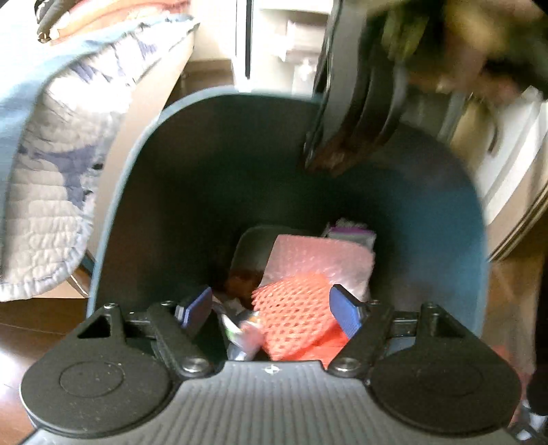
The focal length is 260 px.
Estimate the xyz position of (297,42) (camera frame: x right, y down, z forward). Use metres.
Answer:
(0.035, -0.220, 0.248)

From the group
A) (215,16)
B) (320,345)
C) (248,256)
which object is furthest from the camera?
(215,16)

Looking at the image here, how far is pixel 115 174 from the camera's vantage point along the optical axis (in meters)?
0.27

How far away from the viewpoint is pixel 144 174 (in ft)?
0.46

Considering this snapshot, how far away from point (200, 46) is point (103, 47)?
1130 millimetres

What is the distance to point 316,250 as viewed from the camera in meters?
0.26

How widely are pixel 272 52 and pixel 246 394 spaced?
0.48 meters

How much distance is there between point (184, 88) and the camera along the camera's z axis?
37.87 inches

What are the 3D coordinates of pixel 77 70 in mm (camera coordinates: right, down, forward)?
(-179, -148, 156)

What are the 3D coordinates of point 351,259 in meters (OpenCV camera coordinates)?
(0.086, 0.033, 0.253)

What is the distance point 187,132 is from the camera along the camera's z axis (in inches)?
6.06

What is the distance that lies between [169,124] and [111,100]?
0.08 meters

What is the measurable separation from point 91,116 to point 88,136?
0.02 meters

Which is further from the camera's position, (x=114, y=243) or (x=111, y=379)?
(x=114, y=243)

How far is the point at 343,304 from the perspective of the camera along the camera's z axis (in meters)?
0.12

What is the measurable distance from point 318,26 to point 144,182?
0.27m

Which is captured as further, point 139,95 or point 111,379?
point 139,95

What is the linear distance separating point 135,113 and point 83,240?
0.25 metres

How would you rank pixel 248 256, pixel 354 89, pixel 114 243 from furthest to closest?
pixel 248 256, pixel 114 243, pixel 354 89

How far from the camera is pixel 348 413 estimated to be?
4.2cm

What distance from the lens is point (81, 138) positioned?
0.532 feet

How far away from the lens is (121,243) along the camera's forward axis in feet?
0.43

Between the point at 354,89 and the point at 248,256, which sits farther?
the point at 248,256
